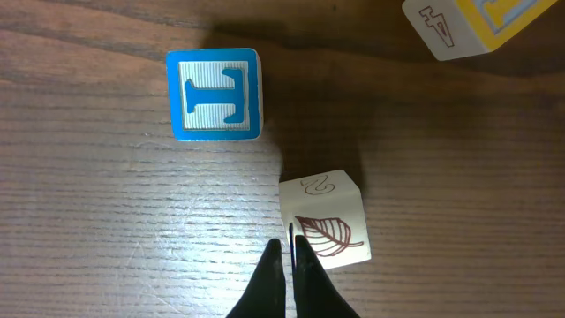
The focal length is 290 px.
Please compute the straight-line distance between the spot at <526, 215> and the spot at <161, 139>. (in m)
0.181 m
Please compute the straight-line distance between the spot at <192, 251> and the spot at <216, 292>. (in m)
0.026 m
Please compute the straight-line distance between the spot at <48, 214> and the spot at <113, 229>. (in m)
0.031 m
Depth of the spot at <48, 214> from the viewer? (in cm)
13.5 cm
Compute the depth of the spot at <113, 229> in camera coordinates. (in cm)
13.8 cm
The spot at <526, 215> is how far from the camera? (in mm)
142 mm
